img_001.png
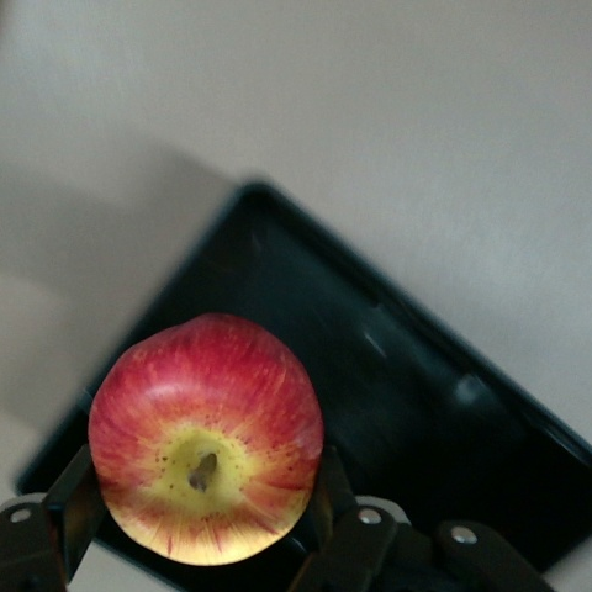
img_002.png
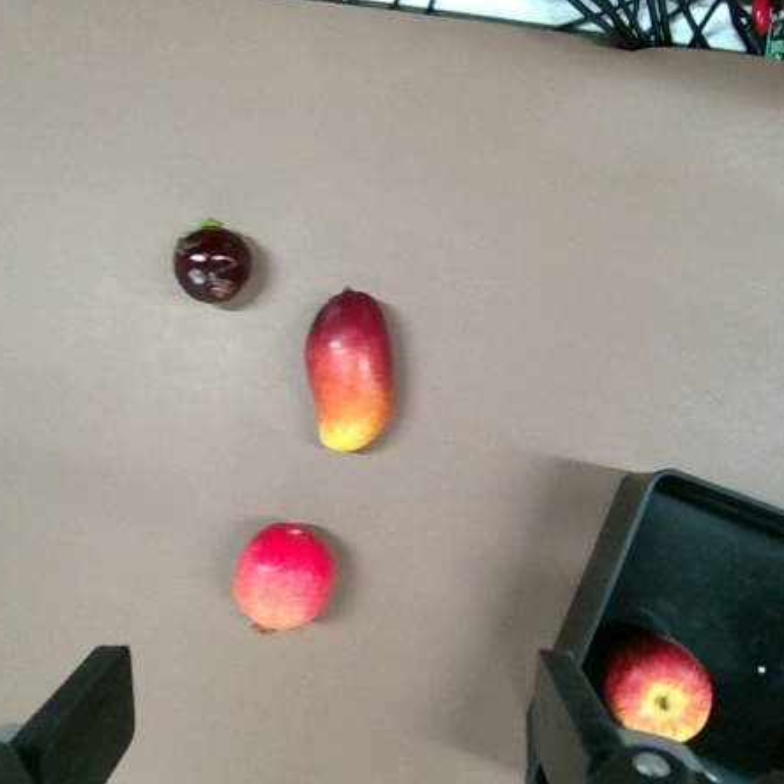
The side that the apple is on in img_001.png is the left.
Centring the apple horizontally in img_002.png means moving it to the left.
